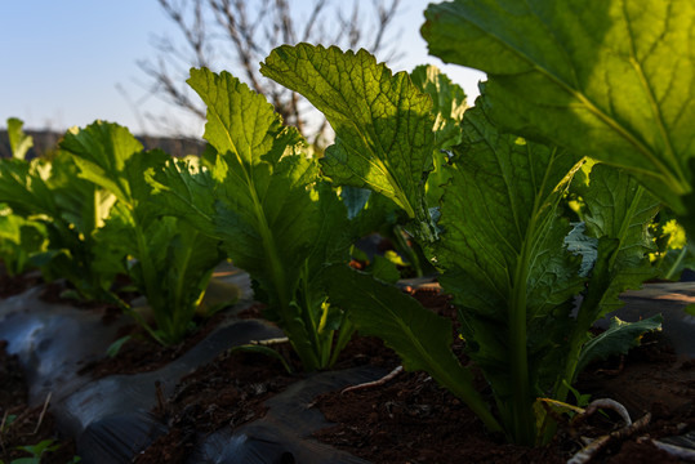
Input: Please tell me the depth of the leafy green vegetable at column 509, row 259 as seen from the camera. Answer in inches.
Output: 29.3 inches
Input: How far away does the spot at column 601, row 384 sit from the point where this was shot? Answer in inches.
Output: 32.5 inches
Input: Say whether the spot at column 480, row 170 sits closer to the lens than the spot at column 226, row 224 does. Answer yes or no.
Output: yes
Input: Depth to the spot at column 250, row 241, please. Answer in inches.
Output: 39.6 inches
